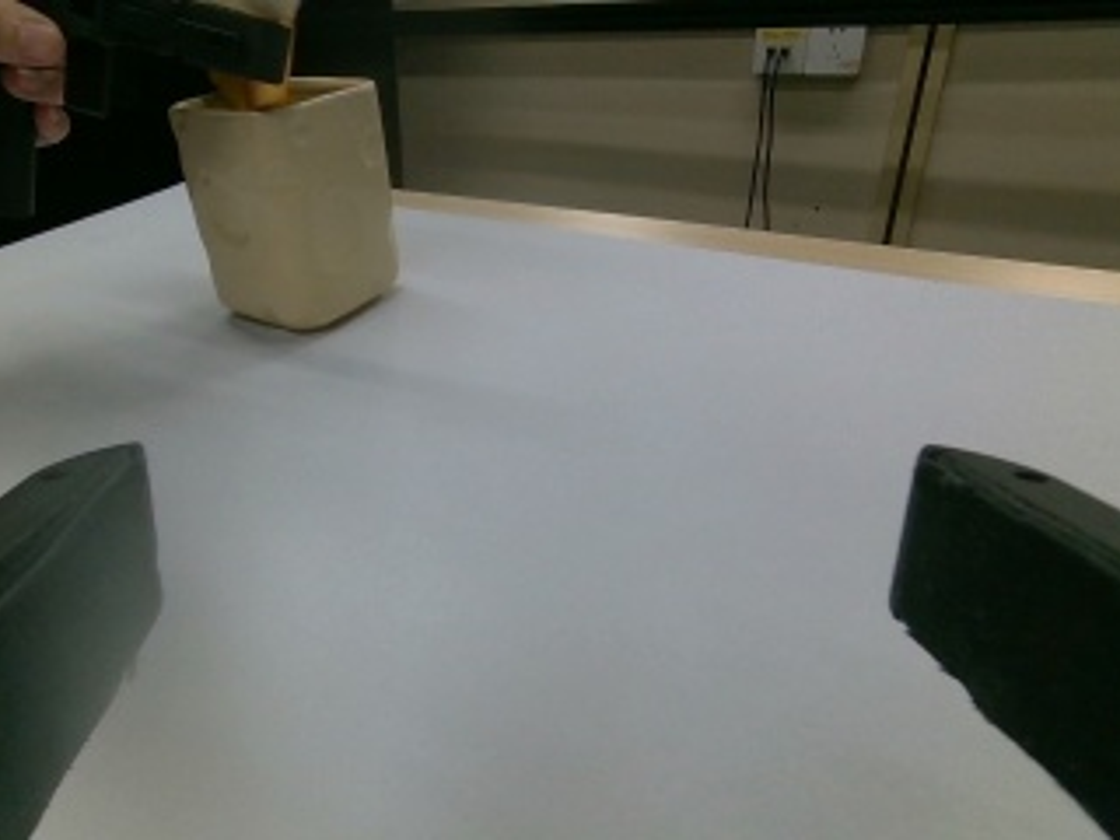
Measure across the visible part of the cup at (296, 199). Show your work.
Physical size: about 9.9 cm
Edge pixels: (193, 214), (391, 186)
Apparent size = sqrt((391 - 193)^2 + (214 - 186)^2) = 200 px
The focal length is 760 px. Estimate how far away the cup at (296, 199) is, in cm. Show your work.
Distance = focal length * physical size / apparent size = 760 * 9.9 / 200 = 37.6 cm
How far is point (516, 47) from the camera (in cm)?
151.5
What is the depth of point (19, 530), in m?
0.069
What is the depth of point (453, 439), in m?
0.293
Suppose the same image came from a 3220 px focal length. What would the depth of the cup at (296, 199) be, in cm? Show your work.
Distance = focal length * physical size / apparent size = 3220 * 9.9 / 200 = 159.4 cm
